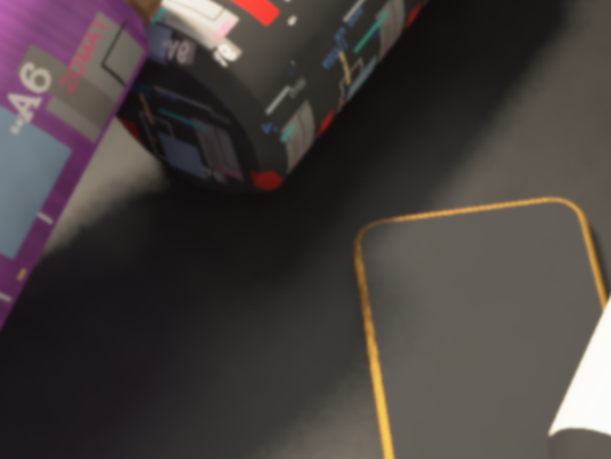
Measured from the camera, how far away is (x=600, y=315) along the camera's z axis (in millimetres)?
491

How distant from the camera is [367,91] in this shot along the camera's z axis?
1.824 ft

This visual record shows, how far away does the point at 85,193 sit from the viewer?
539 mm

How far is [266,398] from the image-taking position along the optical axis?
0.49 metres

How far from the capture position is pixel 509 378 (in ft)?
1.58

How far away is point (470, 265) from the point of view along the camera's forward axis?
0.50m

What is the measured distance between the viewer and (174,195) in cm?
53.7
